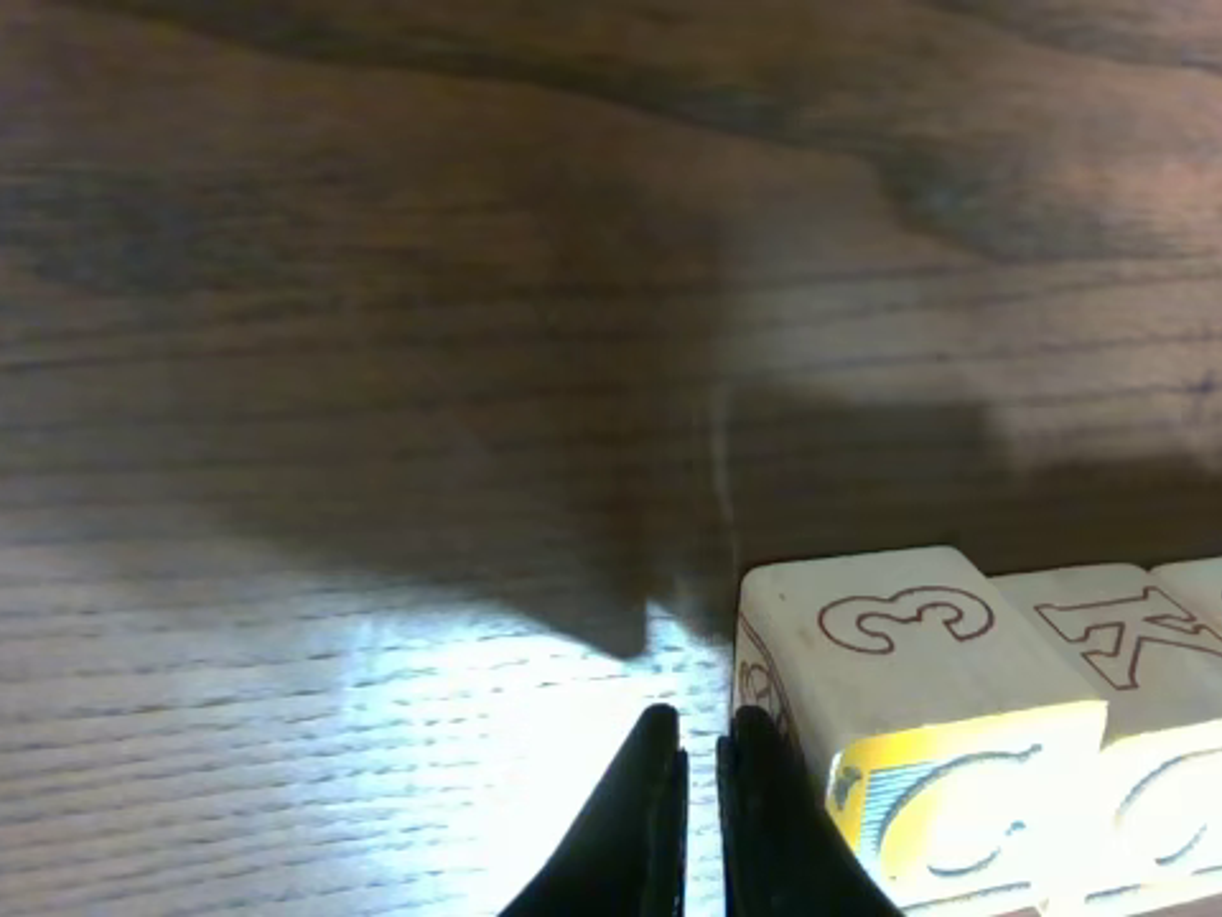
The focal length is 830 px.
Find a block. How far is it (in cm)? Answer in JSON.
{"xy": [943, 717], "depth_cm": 8.0}
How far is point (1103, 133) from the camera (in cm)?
8.9
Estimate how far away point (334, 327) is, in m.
0.079
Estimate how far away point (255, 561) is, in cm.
8.7
